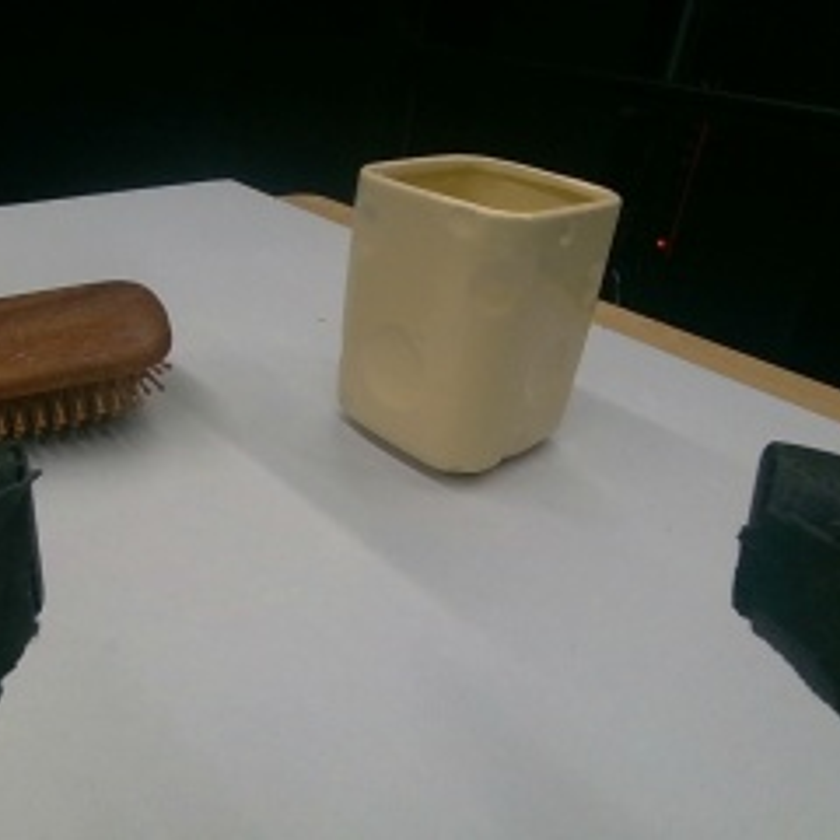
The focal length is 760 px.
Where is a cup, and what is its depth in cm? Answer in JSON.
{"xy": [484, 232], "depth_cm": 25.4}
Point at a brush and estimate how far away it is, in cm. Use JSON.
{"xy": [26, 365], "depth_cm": 28.1}
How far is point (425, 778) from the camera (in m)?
0.19
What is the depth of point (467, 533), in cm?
28.2
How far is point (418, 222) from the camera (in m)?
0.27
